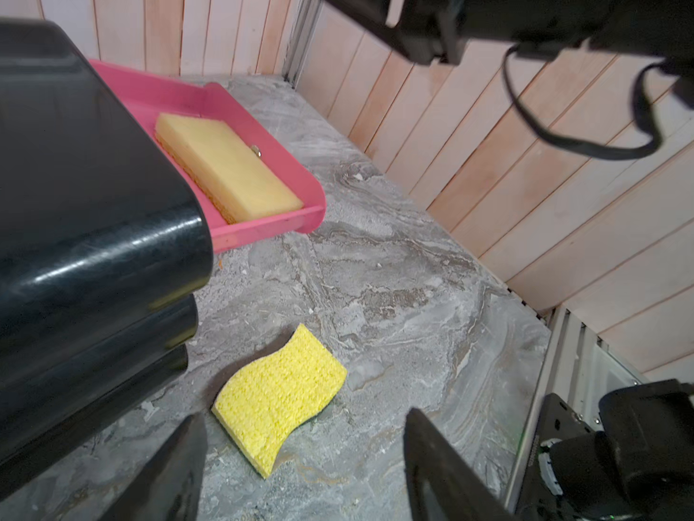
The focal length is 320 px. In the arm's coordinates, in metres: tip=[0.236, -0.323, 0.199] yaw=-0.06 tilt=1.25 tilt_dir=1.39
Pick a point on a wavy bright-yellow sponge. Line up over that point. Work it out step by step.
Wavy bright-yellow sponge: pixel (284, 387)
Spot straight below the gripper: (211, 507)
Offset right in the image ≈ 0.043 m
Offset up in the image ≈ 0.076 m
Image right, in the arm's axes = (cos(yaw), sin(yaw)) = (cos(-0.06), sin(-0.06)) = (0.998, -0.060)
Image up, in the arm's axes = (-sin(yaw), cos(yaw)) = (0.060, 0.998)
Move = offset right · image right + offset up · image up = 0.043 · (0.998, -0.060) + 0.076 · (0.060, 0.998) = (0.047, 0.073) m
Target = tip + move = (0.236, -0.323) + (0.047, 0.073) = (0.283, -0.250) m
Distance to move = √(0.047² + 0.073²) = 0.087 m
Lined up before the move (within 0.02 m)? 0.087 ≥ 0.02, so no
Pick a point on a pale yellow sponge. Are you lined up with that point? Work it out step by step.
Pale yellow sponge: pixel (221, 164)
Spot straight below the gripper: (211, 507)
Offset right in the image ≈ -0.047 m (measured parallel to the ground, though from here the point appears right of the landing spot)
Offset up in the image ≈ 0.165 m
Image right, in the arm's axes = (cos(yaw), sin(yaw)) = (cos(-0.06), sin(-0.06)) = (0.998, -0.060)
Image up, in the arm's axes = (-sin(yaw), cos(yaw)) = (0.060, 0.998)
Move = offset right · image right + offset up · image up = -0.047 · (0.998, -0.060) + 0.165 · (0.060, 0.998) = (-0.037, 0.167) m
Target = tip + move = (0.236, -0.323) + (-0.037, 0.167) = (0.199, -0.156) m
Distance to move = √((-0.037)² + 0.167²) = 0.171 m
Lined up (within 0.02 m)? 0.171 ≥ 0.02, so no
